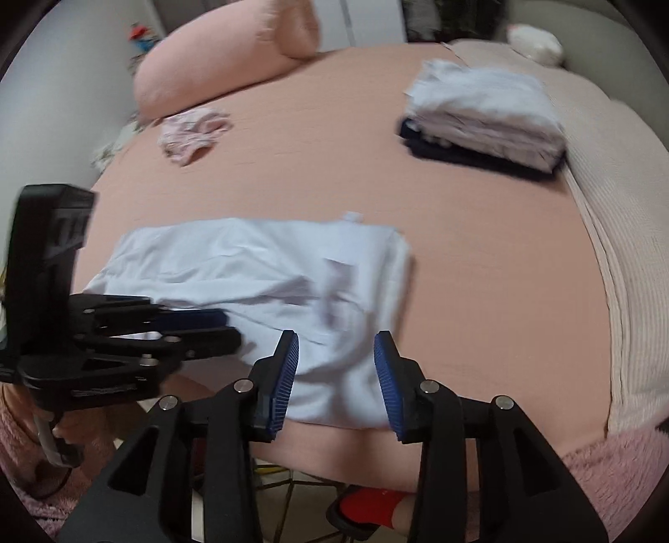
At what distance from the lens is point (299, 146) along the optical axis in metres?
0.37

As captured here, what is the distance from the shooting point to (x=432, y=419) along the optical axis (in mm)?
63

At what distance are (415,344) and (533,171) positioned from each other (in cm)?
27.1

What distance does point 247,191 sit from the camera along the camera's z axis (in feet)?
1.09

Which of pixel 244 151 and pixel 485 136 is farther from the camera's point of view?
pixel 244 151

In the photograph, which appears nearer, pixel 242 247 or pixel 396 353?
pixel 396 353

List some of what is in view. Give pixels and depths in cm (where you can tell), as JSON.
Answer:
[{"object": "pink pillow", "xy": [226, 63]}, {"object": "pale blue-white garment", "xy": [259, 267], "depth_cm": 21.8}, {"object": "small pink floral garment", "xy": [192, 134], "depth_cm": 46.0}]

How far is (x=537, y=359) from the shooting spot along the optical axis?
0.14m

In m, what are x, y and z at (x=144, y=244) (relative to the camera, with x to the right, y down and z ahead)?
(-0.252, -0.040, 0.278)

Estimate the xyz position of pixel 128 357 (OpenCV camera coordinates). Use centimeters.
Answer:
(-9.8, 4.0, 9.0)

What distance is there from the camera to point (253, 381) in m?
0.08

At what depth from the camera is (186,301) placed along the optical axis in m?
0.22

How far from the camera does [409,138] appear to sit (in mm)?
296

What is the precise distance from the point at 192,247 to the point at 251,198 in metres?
0.10

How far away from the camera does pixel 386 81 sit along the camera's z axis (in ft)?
1.61

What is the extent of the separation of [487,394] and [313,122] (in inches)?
18.63

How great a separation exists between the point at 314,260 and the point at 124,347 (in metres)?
0.16

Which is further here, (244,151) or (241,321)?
(244,151)
